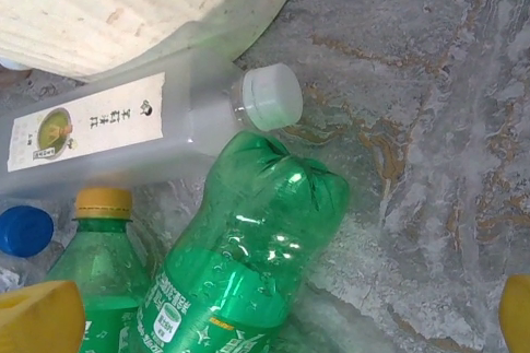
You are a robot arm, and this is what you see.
Operator: If you stood behind the lens, would the yellow cap at <104, 202> be on your right compared to the crumpled green bottle at <237, 281>?
Robot: no
Operator: If the camera were level and pointing due north, would the yellow cap at <104, 202> be toward the west or east?
Robot: west
Operator: If the two vertical halves of the frame changed places, would the part of the bare table cover at <483, 94> be found to the left of the centre line?
Robot: yes
